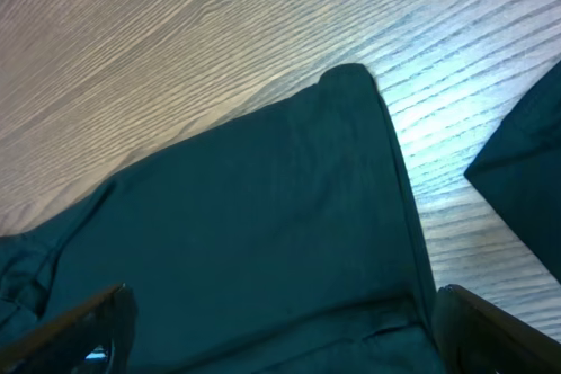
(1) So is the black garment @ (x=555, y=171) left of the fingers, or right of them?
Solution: right
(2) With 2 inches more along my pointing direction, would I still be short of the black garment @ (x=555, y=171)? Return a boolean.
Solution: true
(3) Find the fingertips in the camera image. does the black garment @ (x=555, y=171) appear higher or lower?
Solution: higher
